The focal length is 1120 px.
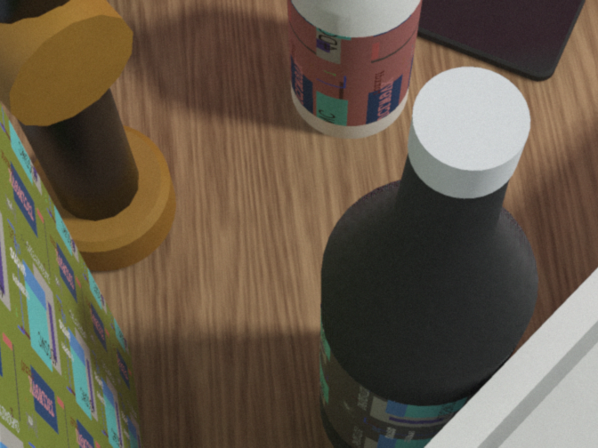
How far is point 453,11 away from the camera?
0.643 m

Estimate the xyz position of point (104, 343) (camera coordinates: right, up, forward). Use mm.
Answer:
(-83, -51, 478)

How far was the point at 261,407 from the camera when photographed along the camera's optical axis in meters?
0.562

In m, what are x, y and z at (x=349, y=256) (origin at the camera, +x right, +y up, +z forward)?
(0.017, -0.011, 0.371)

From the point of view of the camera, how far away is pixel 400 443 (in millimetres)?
469

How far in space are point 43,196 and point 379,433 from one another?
172 millimetres

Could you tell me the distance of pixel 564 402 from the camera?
1.830 ft

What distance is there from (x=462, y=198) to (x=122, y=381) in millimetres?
265

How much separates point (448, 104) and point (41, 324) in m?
0.143

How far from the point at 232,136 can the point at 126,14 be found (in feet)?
0.338

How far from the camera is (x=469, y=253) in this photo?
33.2cm

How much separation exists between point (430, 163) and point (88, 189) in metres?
0.281

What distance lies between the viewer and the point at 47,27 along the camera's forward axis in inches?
15.87

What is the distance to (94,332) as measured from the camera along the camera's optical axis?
45.4 centimetres

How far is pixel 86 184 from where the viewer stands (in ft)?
1.728

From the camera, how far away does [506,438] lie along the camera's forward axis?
1.799ft

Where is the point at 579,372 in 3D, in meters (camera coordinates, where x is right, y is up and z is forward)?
(0.142, -0.075, 0.564)
